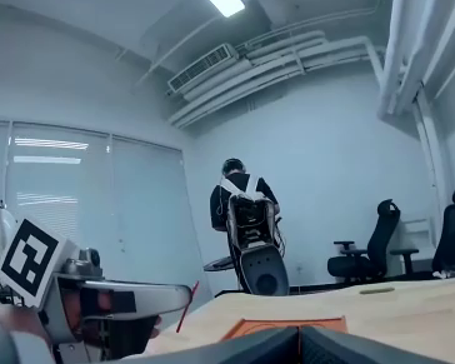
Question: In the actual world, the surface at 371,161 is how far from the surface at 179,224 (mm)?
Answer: That's roughly 2508 millimetres.

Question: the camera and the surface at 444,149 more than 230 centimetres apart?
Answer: nope

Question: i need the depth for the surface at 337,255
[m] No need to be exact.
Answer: The camera is 1.74 metres from the surface at 337,255.

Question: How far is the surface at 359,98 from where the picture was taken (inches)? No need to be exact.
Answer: That's 73 inches.

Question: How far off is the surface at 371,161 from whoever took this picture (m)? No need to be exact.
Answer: 1.67 metres from the camera.

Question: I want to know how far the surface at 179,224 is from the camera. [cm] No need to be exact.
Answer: Close to 263 centimetres.

